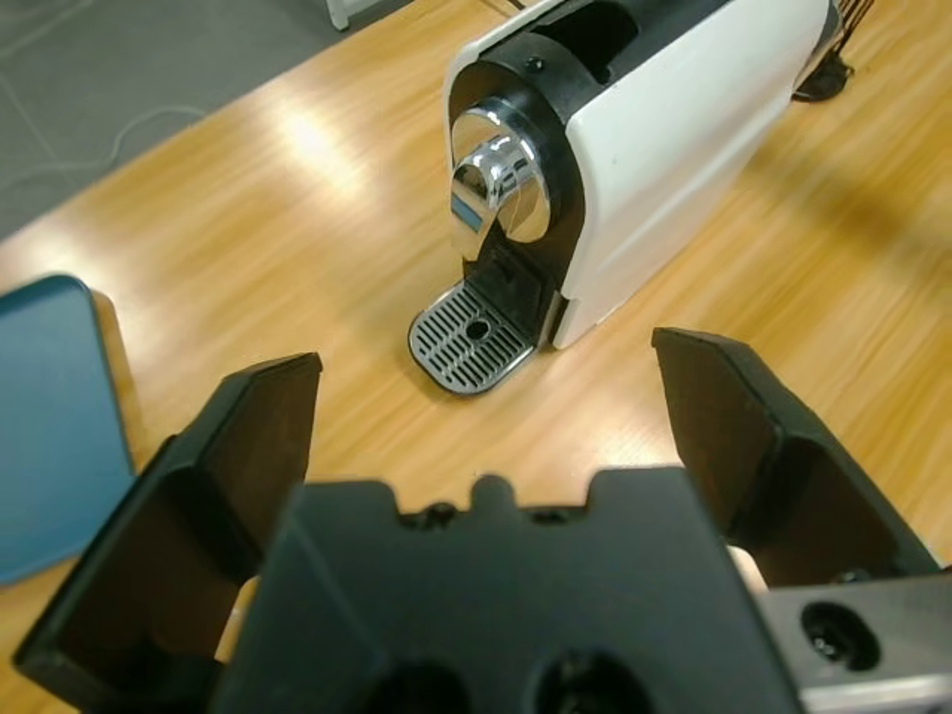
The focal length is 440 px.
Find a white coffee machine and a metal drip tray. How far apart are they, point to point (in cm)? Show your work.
White coffee machine: at (606, 119), depth ≈ 17.2 cm
Metal drip tray: at (464, 342), depth ≈ 34.5 cm
Difference across the image ≈ 9.4 cm
Depth difference = 34.5 - 17.2 = 17.3 cm
Straight-line distance = √(difference across the image² + depth difference²) = √(9.4² + 17.3²) = 19.7 cm
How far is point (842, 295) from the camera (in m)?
0.39
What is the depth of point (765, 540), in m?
0.09
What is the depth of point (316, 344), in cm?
36.6
